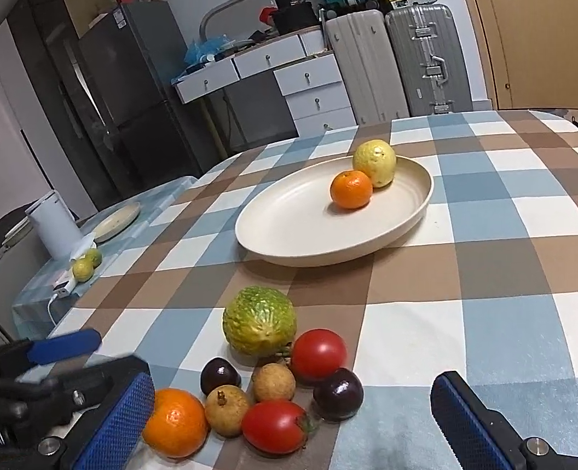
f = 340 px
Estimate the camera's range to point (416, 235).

approx. 268 millimeters

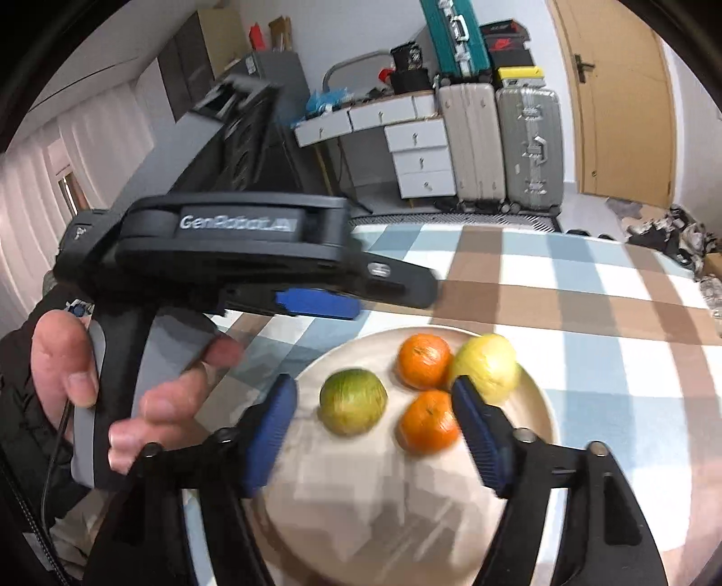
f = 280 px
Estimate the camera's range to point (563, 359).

approx. 192 millimeters

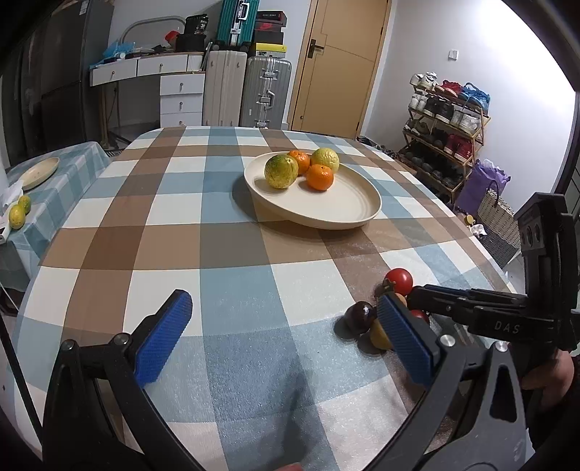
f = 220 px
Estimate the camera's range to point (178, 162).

approx. 342 millimeters

